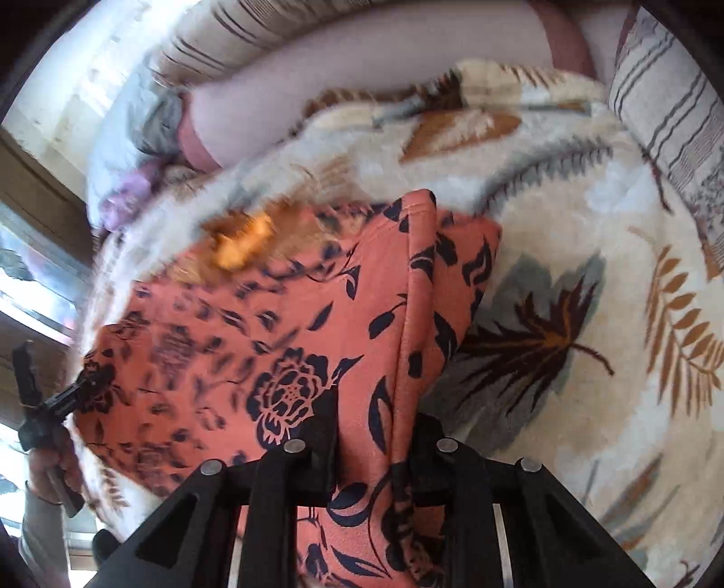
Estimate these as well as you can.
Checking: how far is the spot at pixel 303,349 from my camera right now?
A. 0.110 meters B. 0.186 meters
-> B
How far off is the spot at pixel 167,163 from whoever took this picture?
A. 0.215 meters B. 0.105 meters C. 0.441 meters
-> C
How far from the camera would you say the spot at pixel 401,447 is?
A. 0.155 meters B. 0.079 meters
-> B
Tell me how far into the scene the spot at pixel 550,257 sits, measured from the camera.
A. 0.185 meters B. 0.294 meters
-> A
